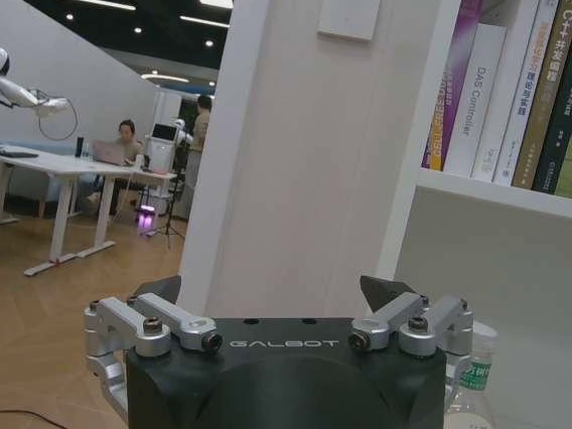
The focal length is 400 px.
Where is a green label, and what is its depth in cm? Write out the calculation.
Location: (474, 379)
Opposite edges: (471, 389), (478, 363)
Size in the image = √((478 - 471)² + (389 - 363)²) = 27 px
True size ≈ 2.7 cm
Depth = focal length · true size / size in the image = 400 · 2.7 / 27 = 40.0 cm
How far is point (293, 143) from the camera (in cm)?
64.1
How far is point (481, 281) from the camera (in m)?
0.613
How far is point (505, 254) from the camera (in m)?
0.606
